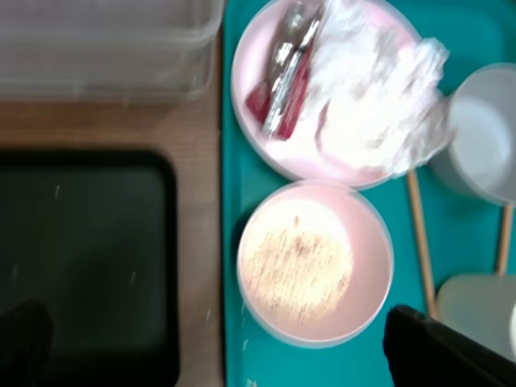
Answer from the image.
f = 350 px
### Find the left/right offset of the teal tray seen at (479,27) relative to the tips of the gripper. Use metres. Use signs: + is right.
0.263

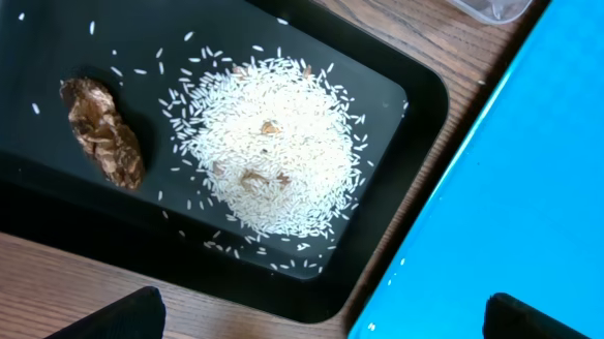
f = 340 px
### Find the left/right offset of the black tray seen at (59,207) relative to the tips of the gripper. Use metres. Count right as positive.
-0.174

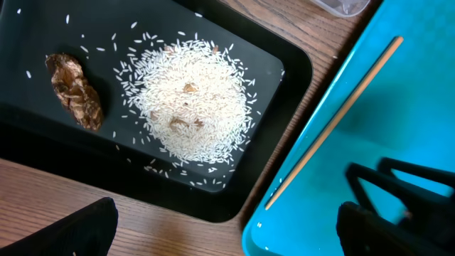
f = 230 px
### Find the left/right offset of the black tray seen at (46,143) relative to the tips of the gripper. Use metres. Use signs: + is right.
-0.173

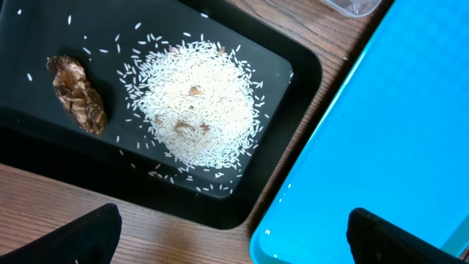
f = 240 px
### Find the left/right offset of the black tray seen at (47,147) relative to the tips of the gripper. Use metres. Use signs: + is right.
-0.173

